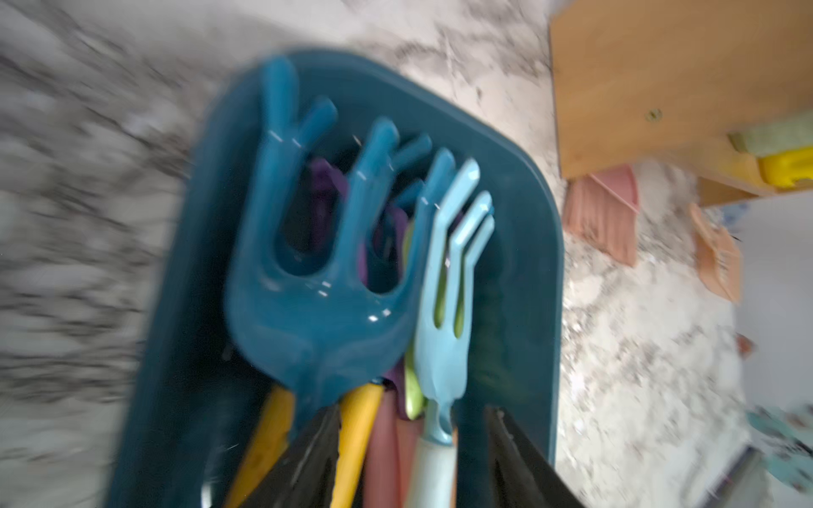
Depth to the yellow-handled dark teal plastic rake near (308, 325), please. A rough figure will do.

Approximately 4 inches.

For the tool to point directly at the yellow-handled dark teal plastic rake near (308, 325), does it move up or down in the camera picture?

Up.

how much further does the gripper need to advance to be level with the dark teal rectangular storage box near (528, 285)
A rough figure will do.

Approximately 3 inches.

